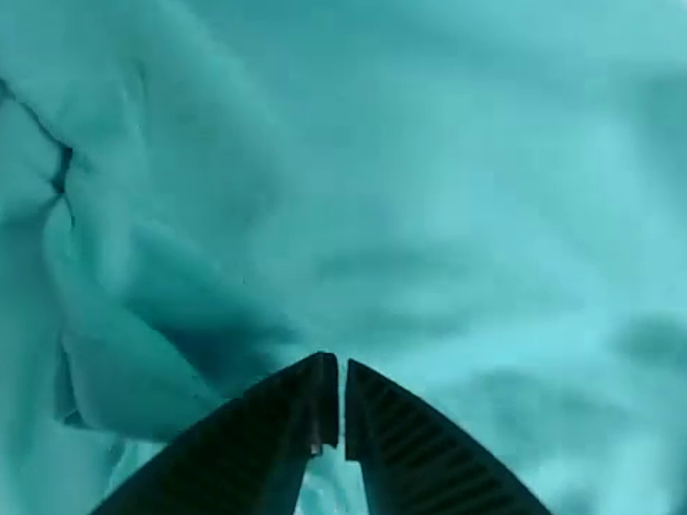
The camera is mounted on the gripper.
- Depth-wise, pixel 646,336 or pixel 312,90: which comes first?
- Pixel 312,90
- Depth-wise, pixel 632,323 or pixel 255,27: which comes first?
- Pixel 255,27
- Camera-to-pixel 411,185 range? Use inches.
- 5.4 inches
- Estimate the real-world distance between pixel 603,431 and pixel 312,90. Use inches.
- 4.1 inches
- Distance from camera to pixel 340,303: does it exceed 2 inches?
- Yes
- How far into the scene is pixel 603,431, counting from the camera? Use inches.
- 6.1 inches
